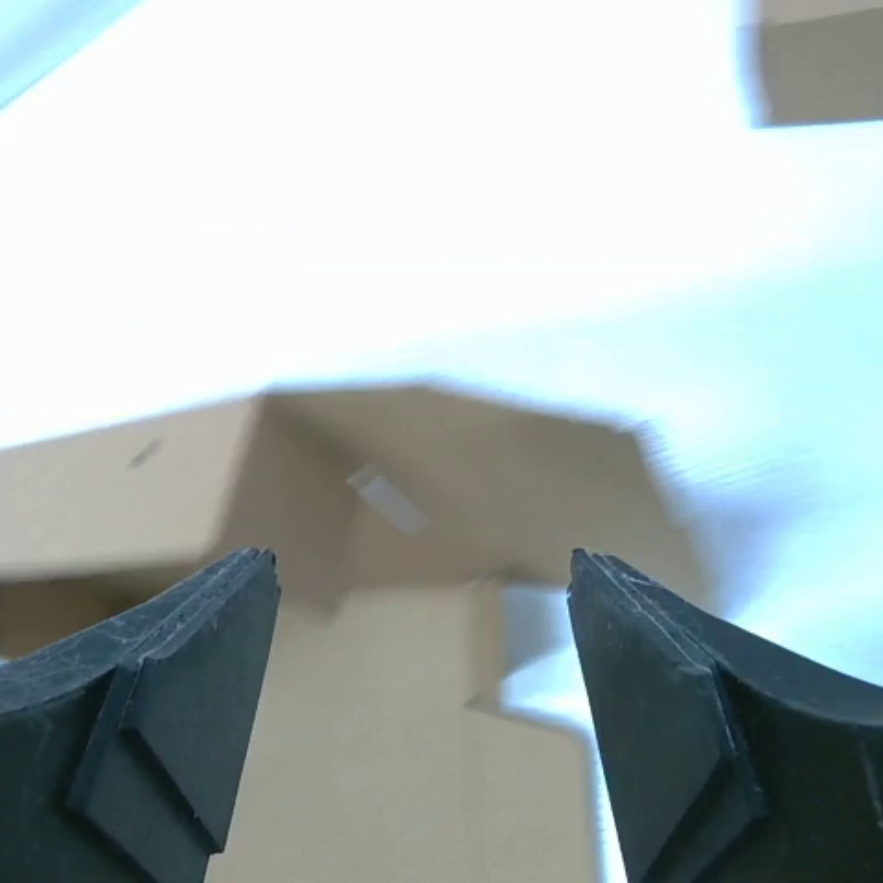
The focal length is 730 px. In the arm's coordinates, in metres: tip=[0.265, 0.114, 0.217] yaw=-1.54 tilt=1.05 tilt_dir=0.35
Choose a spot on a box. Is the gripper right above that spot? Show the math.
Box: at (403, 501)
Going straight down, the gripper lands at: (578, 524)
Error right in the image ≈ -0.065 m
Error up in the image ≈ 0.008 m
Image right, in the arm's axes = (cos(yaw), sin(yaw)) = (cos(-1.54), sin(-1.54)) = (0.031, -1.000)
Image up, in the arm's axes = (-sin(yaw), cos(yaw)) = (1.000, 0.031)
Move = error right * image right + error up * image up = -0.065 * (0.031, -1.000) + 0.008 * (1.000, 0.031) = (0.006, 0.065) m
New position = tip + move = (0.265, 0.114) + (0.006, 0.065) = (0.271, 0.179) m
Length of the move = sqrt(0.006^2 + 0.065^2) = 0.065 m
Lined up (within 0.02 m)? 0.065 >= 0.02, so no
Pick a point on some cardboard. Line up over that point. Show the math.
Cardboard: at (837, 59)
Going straight down, the gripper lands at: (578, 524)
Error right in the image ≈ 0.093 m
Error up in the image ≈ 0.187 m
Image right, in the arm's axes = (cos(yaw), sin(yaw)) = (cos(-1.54), sin(-1.54)) = (0.031, -1.000)
Image up, in the arm's axes = (-sin(yaw), cos(yaw)) = (1.000, 0.031)
Move = error right * image right + error up * image up = 0.093 * (0.031, -1.000) + 0.187 * (1.000, 0.031) = (0.190, -0.087) m
New position = tip + move = (0.265, 0.114) + (0.190, -0.087) = (0.455, 0.027) m
Length of the move = sqrt(0.190^2 + (-0.087)^2) = 0.209 m
Lined up to begin with (within 0.02 m)? 0.209 >= 0.02, so no
